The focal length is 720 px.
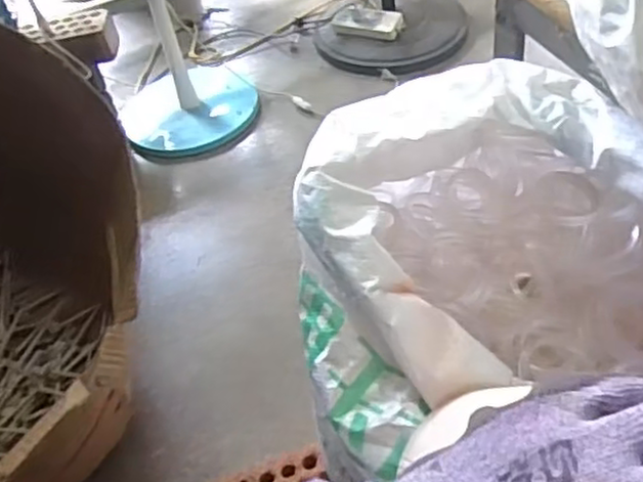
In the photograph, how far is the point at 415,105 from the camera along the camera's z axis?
62.1 centimetres

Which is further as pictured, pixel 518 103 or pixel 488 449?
pixel 518 103

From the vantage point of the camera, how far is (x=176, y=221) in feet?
5.121

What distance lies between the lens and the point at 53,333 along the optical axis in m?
1.281

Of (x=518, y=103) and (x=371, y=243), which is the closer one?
(x=371, y=243)

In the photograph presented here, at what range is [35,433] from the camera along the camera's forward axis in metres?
0.748

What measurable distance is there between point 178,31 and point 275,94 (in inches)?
11.47

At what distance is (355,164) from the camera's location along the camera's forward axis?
0.562 m

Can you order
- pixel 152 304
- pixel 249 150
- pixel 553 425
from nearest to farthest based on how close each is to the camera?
pixel 553 425, pixel 152 304, pixel 249 150

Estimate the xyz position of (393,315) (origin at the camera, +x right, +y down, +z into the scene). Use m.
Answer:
(0.052, 0.050, 0.519)

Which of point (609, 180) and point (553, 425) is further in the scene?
point (609, 180)

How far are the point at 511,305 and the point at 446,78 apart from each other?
0.216 meters

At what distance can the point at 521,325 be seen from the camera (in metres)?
0.575

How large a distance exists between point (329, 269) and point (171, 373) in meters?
0.878

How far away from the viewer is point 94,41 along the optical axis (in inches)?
66.94

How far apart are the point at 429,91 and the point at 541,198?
0.448ft

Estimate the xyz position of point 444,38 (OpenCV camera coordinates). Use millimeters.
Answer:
(337, -553, 1890)

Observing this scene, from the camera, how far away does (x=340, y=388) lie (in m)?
0.552

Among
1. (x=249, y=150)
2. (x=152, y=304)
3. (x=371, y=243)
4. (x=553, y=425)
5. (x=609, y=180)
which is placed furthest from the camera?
(x=249, y=150)

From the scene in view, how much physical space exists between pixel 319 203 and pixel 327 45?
1543 millimetres

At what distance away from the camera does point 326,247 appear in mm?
539

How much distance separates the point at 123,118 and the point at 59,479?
1064mm

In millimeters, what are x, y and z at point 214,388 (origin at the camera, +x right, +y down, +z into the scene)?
(-167, 226, 1216)
